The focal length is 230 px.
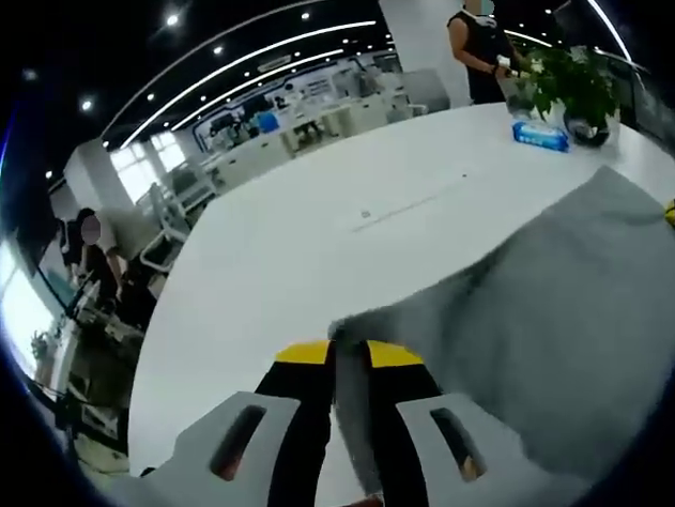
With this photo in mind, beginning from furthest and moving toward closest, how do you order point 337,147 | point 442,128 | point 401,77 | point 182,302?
1. point 401,77
2. point 337,147
3. point 442,128
4. point 182,302

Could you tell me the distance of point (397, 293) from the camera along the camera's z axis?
226 mm

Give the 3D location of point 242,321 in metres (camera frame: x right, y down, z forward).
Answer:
(-0.125, 0.089, 0.270)

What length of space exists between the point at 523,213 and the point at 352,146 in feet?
1.89

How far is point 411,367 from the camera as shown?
0.08 metres

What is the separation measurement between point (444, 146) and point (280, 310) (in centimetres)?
51.7

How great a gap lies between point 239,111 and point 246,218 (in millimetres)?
4480

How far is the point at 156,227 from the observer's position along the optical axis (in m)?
1.22

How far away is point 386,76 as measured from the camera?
2057 mm

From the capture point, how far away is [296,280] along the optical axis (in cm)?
29.3

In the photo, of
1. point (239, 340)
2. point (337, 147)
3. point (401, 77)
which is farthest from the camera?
point (401, 77)

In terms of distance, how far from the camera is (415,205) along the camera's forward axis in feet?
1.07

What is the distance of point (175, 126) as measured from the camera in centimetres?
388.0

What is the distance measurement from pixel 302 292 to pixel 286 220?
0.20 meters

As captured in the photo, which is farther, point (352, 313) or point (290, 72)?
point (290, 72)

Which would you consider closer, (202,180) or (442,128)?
(442,128)

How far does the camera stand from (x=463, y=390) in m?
0.13

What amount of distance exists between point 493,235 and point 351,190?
0.28 m

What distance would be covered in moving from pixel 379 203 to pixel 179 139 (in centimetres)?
611.2

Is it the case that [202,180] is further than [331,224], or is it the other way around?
[202,180]

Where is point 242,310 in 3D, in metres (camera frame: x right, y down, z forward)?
(-0.130, 0.079, 0.285)

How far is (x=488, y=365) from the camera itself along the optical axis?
13.3 cm

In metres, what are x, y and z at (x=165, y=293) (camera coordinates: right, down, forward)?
(-0.401, 0.096, 0.411)
